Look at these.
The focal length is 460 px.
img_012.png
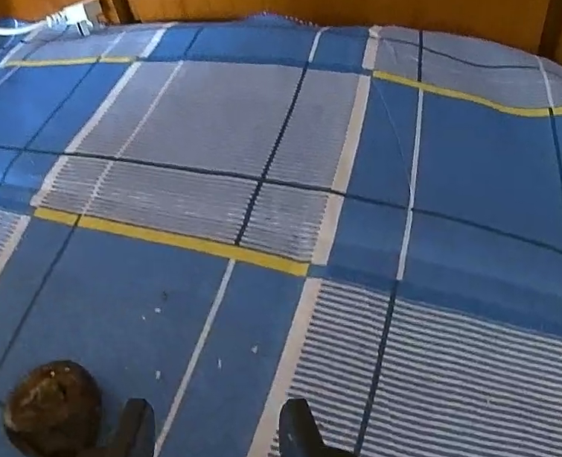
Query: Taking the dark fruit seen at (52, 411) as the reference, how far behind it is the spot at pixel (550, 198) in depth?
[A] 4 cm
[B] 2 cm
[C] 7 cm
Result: C
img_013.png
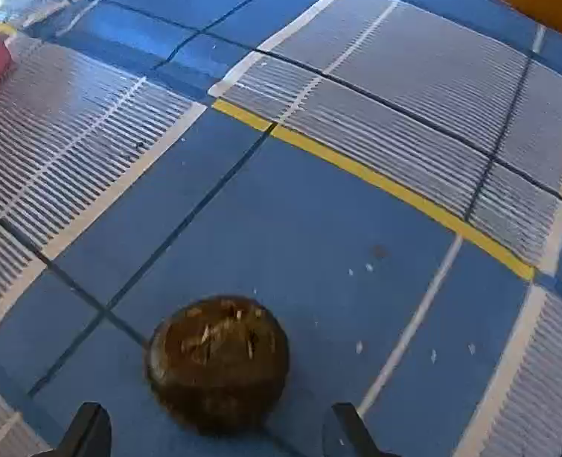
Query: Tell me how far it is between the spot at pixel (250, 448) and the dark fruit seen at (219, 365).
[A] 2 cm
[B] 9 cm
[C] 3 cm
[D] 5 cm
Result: C
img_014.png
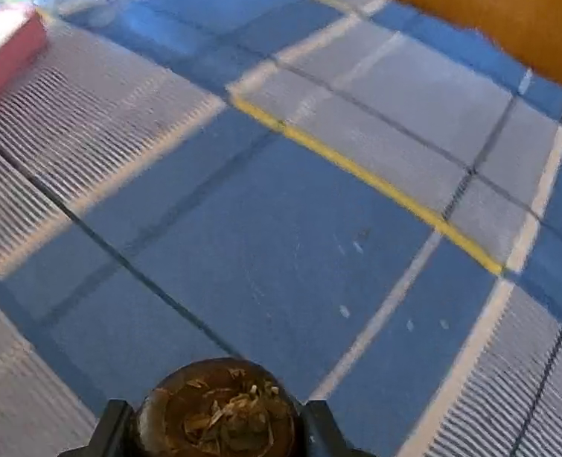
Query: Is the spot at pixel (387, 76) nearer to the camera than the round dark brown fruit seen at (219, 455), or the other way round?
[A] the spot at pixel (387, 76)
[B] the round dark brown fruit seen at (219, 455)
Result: B
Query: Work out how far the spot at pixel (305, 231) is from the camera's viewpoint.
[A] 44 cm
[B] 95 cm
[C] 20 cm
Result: C
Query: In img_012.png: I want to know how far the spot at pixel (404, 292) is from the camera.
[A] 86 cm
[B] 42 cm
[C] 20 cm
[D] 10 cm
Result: C
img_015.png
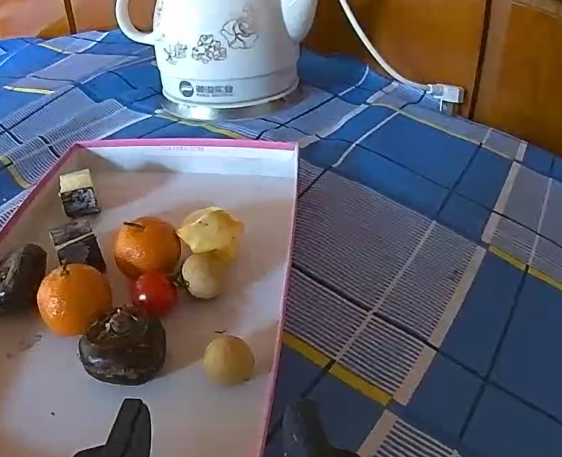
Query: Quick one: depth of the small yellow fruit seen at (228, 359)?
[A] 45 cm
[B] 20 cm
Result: B
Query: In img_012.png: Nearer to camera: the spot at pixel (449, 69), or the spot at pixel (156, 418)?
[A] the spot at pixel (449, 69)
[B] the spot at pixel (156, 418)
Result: B
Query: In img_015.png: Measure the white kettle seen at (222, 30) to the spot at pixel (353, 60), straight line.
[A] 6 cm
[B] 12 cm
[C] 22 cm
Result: C
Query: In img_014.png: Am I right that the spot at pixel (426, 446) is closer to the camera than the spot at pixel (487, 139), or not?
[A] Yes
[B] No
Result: A
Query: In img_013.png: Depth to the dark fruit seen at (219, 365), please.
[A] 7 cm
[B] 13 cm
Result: B
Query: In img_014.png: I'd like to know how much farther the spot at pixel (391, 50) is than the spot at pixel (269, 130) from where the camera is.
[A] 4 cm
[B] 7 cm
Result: B
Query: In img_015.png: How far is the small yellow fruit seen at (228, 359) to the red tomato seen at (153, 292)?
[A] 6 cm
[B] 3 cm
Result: A
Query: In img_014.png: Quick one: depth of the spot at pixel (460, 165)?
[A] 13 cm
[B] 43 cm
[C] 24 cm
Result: C
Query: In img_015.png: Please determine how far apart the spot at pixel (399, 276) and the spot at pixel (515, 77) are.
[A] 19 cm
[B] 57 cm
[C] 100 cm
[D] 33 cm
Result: D
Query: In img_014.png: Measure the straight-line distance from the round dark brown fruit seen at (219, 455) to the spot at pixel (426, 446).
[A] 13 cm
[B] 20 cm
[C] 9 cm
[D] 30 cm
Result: C
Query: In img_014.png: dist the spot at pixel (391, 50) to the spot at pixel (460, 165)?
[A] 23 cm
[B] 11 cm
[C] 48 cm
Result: B
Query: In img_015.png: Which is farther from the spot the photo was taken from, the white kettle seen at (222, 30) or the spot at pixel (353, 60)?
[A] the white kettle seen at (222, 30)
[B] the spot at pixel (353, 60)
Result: B
